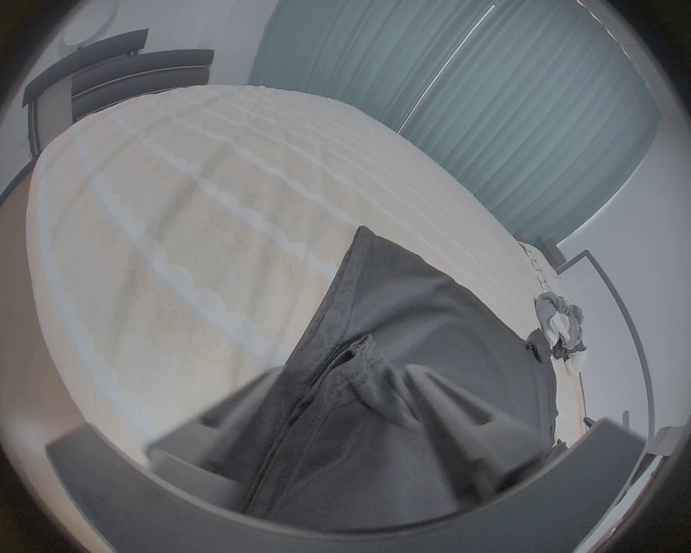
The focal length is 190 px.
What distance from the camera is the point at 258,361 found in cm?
9.7

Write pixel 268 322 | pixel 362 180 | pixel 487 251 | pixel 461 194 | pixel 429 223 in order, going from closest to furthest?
pixel 268 322, pixel 362 180, pixel 429 223, pixel 487 251, pixel 461 194

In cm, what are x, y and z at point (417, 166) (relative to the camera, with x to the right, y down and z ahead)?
(25.2, -38.0, 56.0)

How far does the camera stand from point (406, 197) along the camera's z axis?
0.33m

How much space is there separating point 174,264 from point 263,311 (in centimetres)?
7.1

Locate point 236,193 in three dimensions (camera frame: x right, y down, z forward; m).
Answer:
(-0.101, -0.079, 0.153)

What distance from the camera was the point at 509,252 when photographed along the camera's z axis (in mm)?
610

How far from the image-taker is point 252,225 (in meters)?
0.14

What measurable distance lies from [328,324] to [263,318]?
43 millimetres

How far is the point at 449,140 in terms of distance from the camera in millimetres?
1088

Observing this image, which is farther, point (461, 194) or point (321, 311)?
point (461, 194)

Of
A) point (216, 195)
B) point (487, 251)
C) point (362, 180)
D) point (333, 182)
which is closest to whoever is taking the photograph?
point (216, 195)

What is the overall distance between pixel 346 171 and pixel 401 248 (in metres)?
0.17

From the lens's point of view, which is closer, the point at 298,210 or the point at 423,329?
the point at 423,329

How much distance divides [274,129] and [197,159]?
17.7cm

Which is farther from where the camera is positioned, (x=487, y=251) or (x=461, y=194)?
(x=461, y=194)

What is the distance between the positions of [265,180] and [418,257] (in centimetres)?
18.9

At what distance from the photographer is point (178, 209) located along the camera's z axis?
0.12 m

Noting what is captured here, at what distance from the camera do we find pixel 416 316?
0.16 m

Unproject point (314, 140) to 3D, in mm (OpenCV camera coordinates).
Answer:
(-55, -254, 297)

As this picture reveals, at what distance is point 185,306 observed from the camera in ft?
0.30

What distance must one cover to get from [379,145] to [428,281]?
0.52 meters

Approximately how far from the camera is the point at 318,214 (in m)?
0.19
